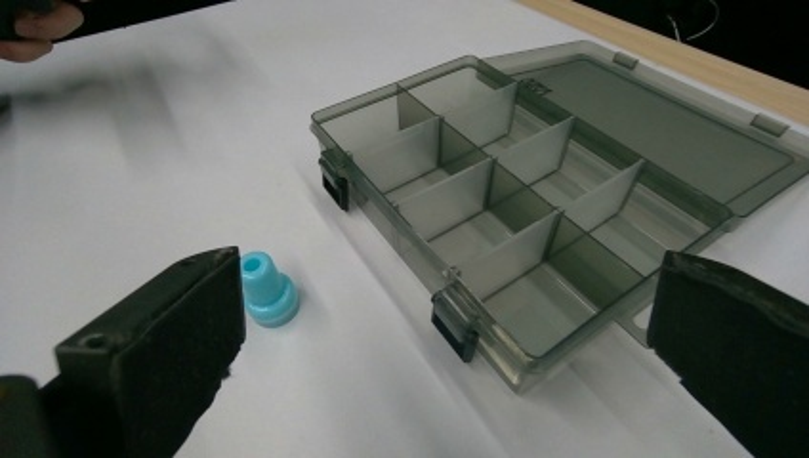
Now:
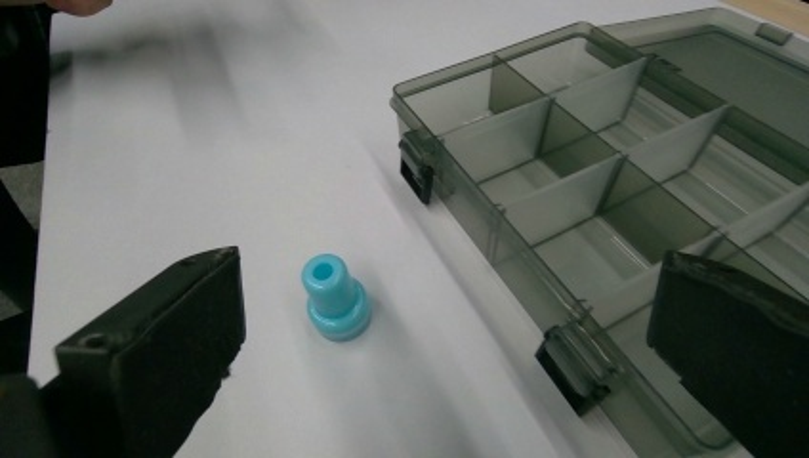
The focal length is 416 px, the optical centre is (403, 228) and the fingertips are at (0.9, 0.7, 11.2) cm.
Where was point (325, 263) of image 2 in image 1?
[254, 259]
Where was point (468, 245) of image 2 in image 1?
[381, 241]
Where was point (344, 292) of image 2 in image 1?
[272, 282]
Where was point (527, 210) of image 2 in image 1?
[421, 207]
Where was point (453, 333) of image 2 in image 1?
[367, 311]
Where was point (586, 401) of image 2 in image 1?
[465, 347]
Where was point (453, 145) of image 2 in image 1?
[361, 160]
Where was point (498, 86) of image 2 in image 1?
[404, 111]
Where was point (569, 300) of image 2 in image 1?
[445, 270]
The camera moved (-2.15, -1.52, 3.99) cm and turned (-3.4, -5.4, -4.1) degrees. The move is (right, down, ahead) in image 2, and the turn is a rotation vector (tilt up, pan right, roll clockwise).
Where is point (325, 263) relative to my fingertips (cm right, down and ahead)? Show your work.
Same point in image 1: (254, 259)
Lens distortion: small
Without the rotation = (254, 259) rotated by (3.4, 5.4, 4.1) degrees = (296, 225)
Shift in y = 225 - 263 = -38 px
Pixels from centre = 225 - 228 = -3 px
Depth = (focal length * move down - pixels from centre * move ahead) / shift = (416 * (-1.52) - (-3) * 3.99) / (-38) = (-632.32 - (-11.97)) / (-38) = -620.35 / (-38) = 16.3 cm
Right of the camera = (x - centre x) * depth / focal length = (325 - 403) * 16.3 / 416 = -3.1 cm
Down from the camera = (y - centre y) * depth / focal length = (263 - 228) * 16.3 / 416 = 1.4 cm
From the fingertips = (right, down, depth) - fingertips = (-3.1, 1.4, 16.3) - (0.9, 0.7, 11.2) = (-4.0, 0.7, 5.1) cm
Is that point where the fingertips would close? no
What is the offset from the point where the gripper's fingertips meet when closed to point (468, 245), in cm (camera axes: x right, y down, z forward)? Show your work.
Same point in image 1: (381, 241)
Lens distortion: small
Without the rotation = (381, 241) rotated by (3.4, 5.4, 4.1) degrees = (420, 216)
Shift in x = 420 - 468 = -48 px
Pixels from centre = 420 - 403 = 17 px
Depth = (focal length * move right - pixels from centre * move ahead) / shift = (416 * (-2.15) - 17 * 3.99) / (-48) = (-894.4 - 67.83) / (-48) = -962.23 / (-48) = 20.0 cm
Right of the camera = (x - centre x) * depth / focal length = (468 - 403) * 20.0 / 416 = 3.1 cm
Down from the camera = (y - centre y) * depth / focal length = (245 - 228) * 20.0 / 416 = 0.8 cm
From the fingertips = (right, down, depth) - fingertips = (3.1, 0.8, 20.0) - (0.9, 0.7, 11.2) = (2.2, 0.1, 8.8) cm
Is that point where the fingertips would close? no
